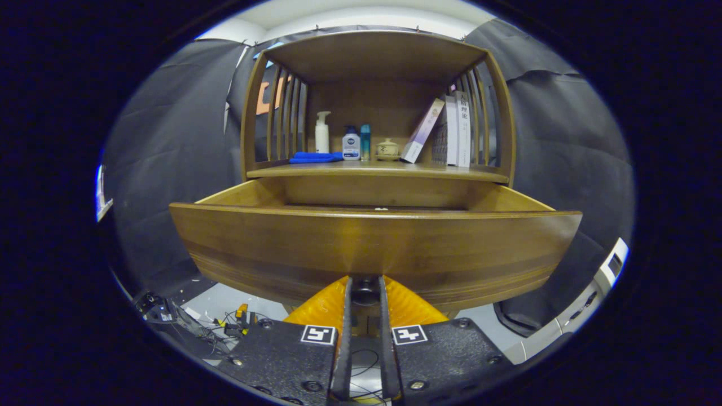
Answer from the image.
(1) In this image, is the countertop at x=378, y=170 over 700 mm away from the camera?
1) No
2) Yes
Solution: 1
(2) In this image, is the folded blue cloth at x=316, y=157 over 250 mm away from the camera?
1) Yes
2) No
Solution: 1
(3) In this image, is the slim teal bottle at x=365, y=141 over 200 mm away from the camera?
1) No
2) Yes
Solution: 2
(4) In this image, is the white pump bottle at x=322, y=133 over 200 mm away from the camera?
1) Yes
2) No
Solution: 1
(5) In this image, is the drawer at x=372, y=248 over 60 mm away from the camera?
1) Yes
2) No
Solution: 1
(6) In this image, is the dark round knob at x=365, y=288 over 60 mm away from the camera?
1) No
2) Yes
Solution: 2
